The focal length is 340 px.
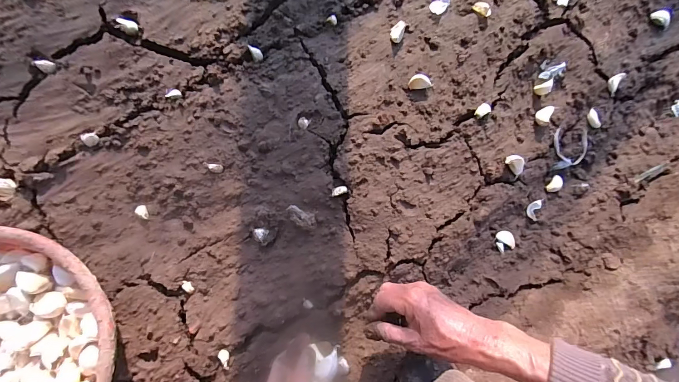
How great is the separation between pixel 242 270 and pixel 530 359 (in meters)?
0.361

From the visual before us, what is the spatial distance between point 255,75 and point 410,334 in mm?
402

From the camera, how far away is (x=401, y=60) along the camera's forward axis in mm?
522

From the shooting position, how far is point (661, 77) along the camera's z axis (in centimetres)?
60.0

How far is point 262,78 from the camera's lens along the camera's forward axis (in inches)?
19.77

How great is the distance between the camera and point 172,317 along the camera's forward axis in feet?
1.471

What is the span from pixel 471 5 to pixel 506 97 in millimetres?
156

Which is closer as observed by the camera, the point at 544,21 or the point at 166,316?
the point at 166,316

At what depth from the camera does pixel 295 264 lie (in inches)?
19.37

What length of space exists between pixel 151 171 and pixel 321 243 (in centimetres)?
25.8

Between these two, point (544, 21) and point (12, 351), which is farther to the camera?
point (544, 21)

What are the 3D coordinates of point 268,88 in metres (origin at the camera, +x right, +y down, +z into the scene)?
(-0.104, -0.150, 0.501)

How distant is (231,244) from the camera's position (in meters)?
0.488

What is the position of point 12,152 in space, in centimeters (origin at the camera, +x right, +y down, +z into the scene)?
(-41.3, -4.9, 43.3)

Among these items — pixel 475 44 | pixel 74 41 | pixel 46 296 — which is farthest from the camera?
pixel 475 44

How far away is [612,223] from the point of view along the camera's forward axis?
1.760 feet

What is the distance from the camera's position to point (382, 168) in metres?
0.493

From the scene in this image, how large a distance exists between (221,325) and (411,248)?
0.928ft

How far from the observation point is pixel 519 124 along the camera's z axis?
548 millimetres

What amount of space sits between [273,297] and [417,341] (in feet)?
0.697

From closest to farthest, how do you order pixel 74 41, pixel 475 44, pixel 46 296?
pixel 46 296 → pixel 74 41 → pixel 475 44

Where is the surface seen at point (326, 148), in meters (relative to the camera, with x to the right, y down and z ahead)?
(-0.019, -0.061, 0.493)

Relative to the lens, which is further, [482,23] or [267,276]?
[482,23]
